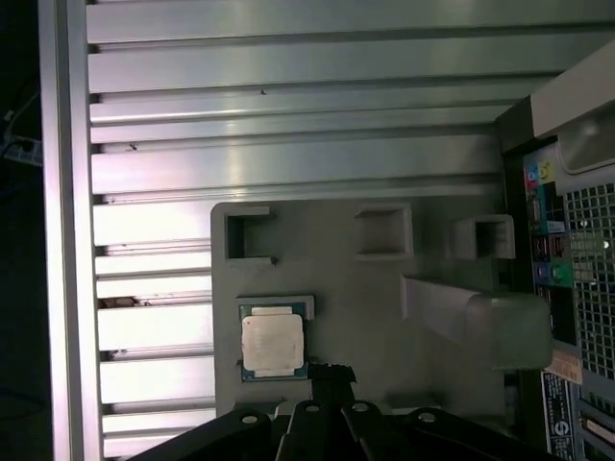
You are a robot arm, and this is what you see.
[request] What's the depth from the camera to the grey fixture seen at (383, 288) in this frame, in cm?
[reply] 28.6 cm.
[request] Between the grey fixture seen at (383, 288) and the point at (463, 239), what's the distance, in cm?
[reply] 6.7 cm.
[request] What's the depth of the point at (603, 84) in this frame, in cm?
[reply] 18.8 cm.
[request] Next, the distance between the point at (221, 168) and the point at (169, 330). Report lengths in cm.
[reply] 13.0 cm.
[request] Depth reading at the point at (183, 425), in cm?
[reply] 28.6 cm.
